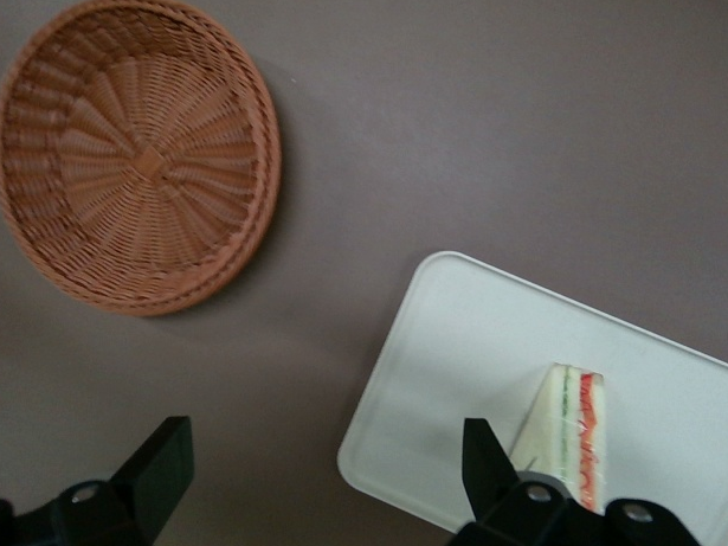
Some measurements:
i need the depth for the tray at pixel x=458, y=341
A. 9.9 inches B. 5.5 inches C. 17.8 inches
C
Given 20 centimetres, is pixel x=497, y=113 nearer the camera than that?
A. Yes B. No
B
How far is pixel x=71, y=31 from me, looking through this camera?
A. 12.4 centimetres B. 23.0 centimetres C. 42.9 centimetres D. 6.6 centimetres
C
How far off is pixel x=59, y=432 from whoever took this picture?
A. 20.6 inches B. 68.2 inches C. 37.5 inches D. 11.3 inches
A
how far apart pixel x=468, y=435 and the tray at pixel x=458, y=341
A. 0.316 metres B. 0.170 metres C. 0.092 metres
A
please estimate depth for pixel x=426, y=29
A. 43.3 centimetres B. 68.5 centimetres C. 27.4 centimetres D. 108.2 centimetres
A
